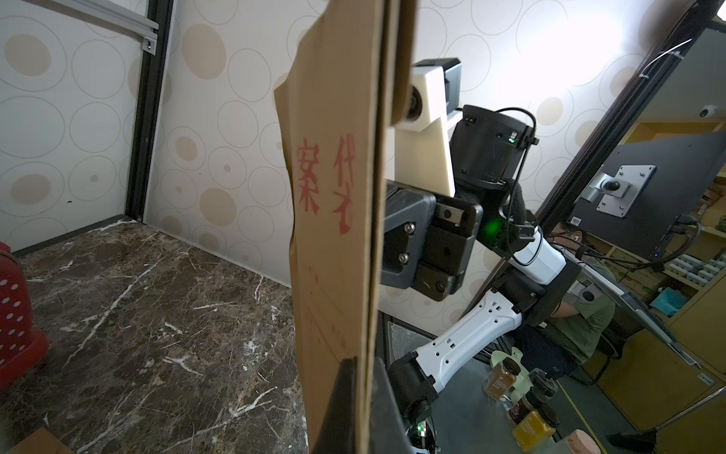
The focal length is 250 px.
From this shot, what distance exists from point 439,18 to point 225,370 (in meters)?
0.785

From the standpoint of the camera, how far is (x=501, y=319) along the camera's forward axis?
1.513 feet

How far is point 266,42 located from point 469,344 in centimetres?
73.6

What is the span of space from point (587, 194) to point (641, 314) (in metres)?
0.268

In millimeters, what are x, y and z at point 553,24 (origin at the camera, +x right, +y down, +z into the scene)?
(411, -404, 538)

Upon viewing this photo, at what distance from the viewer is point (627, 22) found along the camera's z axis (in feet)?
1.733

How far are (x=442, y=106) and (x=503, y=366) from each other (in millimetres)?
737

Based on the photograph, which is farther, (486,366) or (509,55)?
(486,366)

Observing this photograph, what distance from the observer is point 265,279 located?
692 mm

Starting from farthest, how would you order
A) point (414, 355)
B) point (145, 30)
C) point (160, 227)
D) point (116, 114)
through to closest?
point (160, 227) > point (116, 114) > point (145, 30) > point (414, 355)

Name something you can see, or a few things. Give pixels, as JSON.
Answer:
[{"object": "basket", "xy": [16, 314]}, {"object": "bag", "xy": [334, 236]}]

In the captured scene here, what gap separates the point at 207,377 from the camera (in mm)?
433

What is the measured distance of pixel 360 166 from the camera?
0.226 feet

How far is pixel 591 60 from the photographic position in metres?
0.554

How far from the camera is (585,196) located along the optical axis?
2.072 ft

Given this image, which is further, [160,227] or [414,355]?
[160,227]

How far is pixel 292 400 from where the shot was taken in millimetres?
461

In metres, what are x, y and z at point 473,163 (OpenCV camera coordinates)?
(0.105, -0.055, 0.233)
